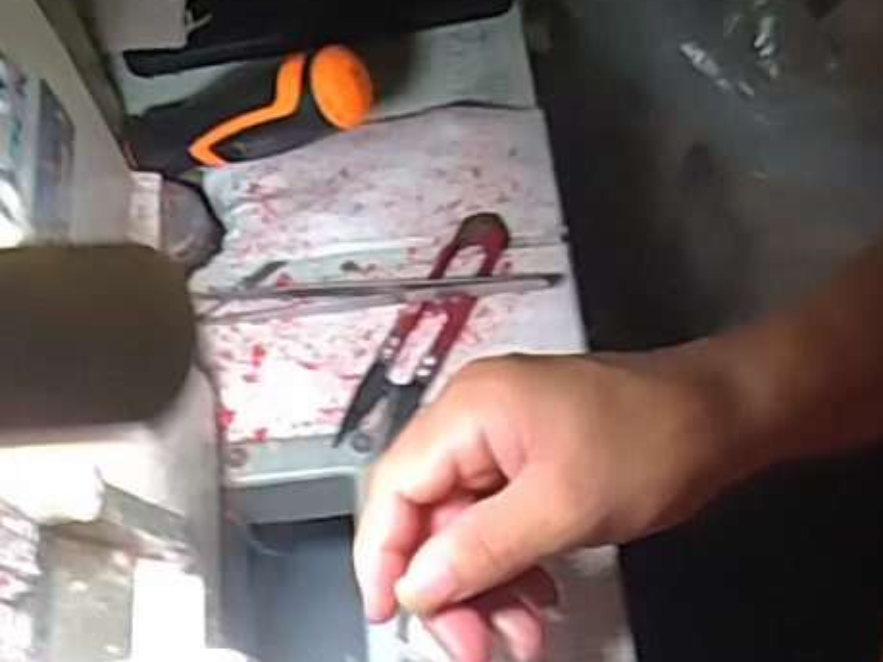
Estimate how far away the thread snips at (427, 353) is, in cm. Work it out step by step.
Opposite edges: (495, 213), (356, 453)
Physical span across the line of sight ≈ 10.2 cm
Span in the image = sqrt((495 - 356)^2 + (453 - 213)^2) = 277 px
Focal length ≈ 1110 px
Distance from the camera = focal length * physical span / span in the image = 1110 * 10.2 / 277 = 40.9 cm
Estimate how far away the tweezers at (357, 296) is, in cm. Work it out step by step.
Opposite edges: (194, 305), (565, 280)
Physical span across the line of sight ≈ 13.8 cm
Span in the image = sqrt((565 - 194)^2 + (305 - 280)^2) = 372 px
Distance from the camera = focal length * physical span / span in the image = 1110 * 13.8 / 372 = 41.2 cm
